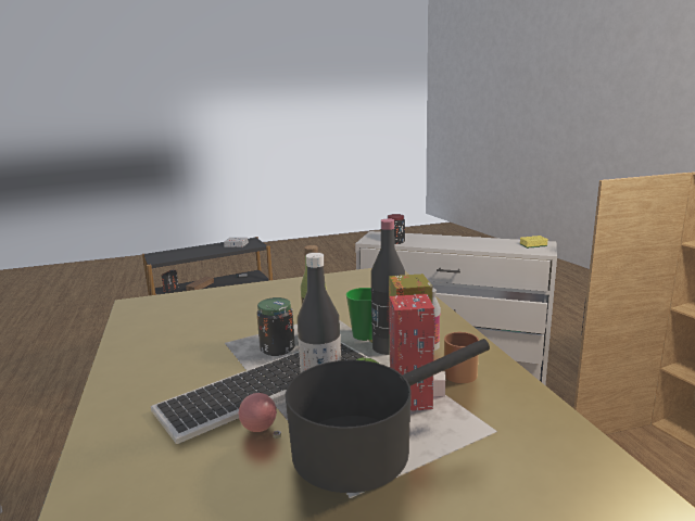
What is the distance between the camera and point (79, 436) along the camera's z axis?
3.128ft

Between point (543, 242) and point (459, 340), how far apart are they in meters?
1.43

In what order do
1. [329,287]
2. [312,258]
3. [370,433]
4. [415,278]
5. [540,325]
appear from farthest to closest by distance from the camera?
[540,325] → [329,287] → [415,278] → [312,258] → [370,433]

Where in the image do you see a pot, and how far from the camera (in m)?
(356,405), 0.969 m

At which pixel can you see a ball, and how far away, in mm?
[257,413], 917 mm

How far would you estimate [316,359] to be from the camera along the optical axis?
3.088 feet

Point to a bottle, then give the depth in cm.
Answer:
(380, 286), 115.4 cm

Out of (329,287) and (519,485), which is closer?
(519,485)

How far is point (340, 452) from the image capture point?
2.534 feet

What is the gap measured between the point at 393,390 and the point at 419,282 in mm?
214

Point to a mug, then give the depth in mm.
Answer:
(464, 369), 1070 mm

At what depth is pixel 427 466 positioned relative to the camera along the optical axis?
2.786 ft

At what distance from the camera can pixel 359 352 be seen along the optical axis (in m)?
1.22

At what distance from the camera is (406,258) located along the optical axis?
2461 mm

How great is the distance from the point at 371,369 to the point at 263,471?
0.24m

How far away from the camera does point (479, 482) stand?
31.92 inches

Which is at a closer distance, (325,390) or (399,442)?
(399,442)

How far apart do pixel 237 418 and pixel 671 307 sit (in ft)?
6.65

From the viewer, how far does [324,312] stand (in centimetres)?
92.5

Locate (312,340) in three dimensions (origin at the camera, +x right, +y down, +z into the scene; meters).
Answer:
(-0.061, 0.139, 0.931)

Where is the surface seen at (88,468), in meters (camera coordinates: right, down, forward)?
(-0.422, 0.339, 0.872)
